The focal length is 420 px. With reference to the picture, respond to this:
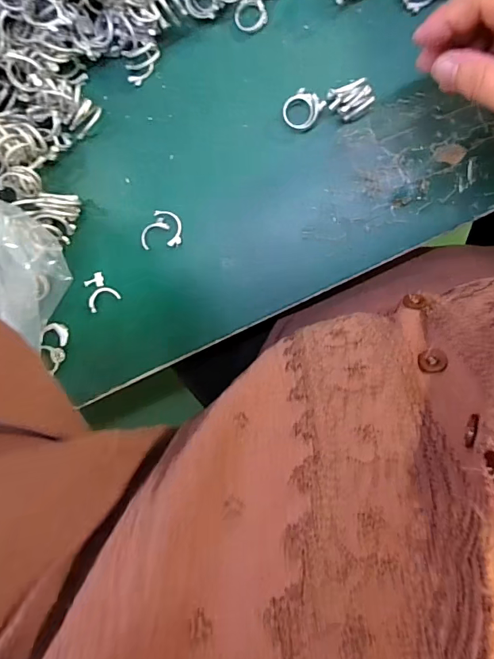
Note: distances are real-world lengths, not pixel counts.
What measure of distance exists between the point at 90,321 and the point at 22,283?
5.7cm

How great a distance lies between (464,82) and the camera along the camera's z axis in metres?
0.184

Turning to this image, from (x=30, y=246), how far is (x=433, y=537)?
0.281 m

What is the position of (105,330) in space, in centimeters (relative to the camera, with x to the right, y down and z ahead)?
(-10.2, -0.4, 33.2)

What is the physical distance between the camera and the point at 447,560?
140 millimetres

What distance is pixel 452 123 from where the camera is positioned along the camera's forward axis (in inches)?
10.23

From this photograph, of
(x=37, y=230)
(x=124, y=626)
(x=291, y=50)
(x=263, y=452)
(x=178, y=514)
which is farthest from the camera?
(x=37, y=230)

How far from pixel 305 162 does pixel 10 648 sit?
0.895ft

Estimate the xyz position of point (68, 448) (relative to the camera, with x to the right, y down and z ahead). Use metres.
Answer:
(-0.061, 0.039, 0.166)

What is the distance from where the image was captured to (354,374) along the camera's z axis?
184 mm

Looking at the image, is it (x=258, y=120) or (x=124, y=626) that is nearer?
(x=124, y=626)

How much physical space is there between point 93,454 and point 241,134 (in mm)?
226

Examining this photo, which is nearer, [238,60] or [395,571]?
[395,571]

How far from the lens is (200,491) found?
0.504 feet

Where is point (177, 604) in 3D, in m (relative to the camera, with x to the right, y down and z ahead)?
(-0.018, 0.074, 0.133)

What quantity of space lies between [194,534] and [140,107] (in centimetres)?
27.9

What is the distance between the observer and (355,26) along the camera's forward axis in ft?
0.857

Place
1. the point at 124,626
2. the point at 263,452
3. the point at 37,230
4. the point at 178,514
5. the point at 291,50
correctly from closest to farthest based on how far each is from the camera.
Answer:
the point at 124,626 → the point at 178,514 → the point at 263,452 → the point at 291,50 → the point at 37,230

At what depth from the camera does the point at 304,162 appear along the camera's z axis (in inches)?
11.27

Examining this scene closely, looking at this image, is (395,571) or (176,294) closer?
(395,571)

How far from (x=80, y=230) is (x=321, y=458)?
9.81 inches

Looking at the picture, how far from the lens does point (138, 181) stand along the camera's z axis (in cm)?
30.9

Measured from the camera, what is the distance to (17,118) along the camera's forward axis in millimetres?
297
